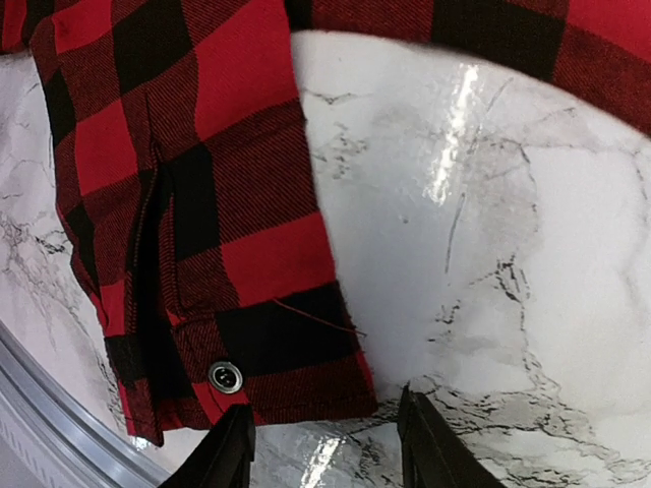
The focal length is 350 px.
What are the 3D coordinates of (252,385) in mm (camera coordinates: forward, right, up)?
(102, -20, -45)

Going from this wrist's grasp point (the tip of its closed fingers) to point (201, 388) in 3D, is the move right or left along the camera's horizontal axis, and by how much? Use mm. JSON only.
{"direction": "left", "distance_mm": 39}

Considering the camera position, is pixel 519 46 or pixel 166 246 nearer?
pixel 519 46

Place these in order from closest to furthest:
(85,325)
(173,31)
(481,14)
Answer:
(481,14) < (173,31) < (85,325)

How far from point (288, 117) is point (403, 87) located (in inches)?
1.39

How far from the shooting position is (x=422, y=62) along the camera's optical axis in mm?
92

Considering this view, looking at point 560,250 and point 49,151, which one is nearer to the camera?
point 560,250

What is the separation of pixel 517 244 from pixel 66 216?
0.557 ft

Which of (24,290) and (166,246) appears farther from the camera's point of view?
(24,290)

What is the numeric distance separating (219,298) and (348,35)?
9.2cm

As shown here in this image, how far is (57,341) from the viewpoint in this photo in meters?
0.139

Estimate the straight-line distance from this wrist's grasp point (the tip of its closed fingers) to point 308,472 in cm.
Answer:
3.1

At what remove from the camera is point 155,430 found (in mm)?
96

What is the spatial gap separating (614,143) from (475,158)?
1.90 inches

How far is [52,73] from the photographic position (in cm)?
12.3

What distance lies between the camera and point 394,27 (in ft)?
0.294

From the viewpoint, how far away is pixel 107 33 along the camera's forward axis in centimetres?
11.5

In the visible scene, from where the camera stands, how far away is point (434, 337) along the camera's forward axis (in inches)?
3.68

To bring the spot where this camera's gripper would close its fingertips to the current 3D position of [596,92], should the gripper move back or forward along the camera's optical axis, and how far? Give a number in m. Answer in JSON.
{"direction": "back", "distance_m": 0.020}

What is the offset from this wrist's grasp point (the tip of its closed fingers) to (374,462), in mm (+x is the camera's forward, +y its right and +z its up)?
(5, 18, -21)

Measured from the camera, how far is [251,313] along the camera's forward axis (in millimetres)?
100

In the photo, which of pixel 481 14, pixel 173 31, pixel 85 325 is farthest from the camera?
pixel 85 325

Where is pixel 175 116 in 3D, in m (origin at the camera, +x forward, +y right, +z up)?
(0.108, -0.048, 0.042)

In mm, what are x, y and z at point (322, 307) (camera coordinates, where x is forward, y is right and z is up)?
(96, 2, -18)

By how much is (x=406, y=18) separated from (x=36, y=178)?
0.186m

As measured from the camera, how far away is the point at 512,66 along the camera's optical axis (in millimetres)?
83

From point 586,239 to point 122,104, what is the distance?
0.542 ft
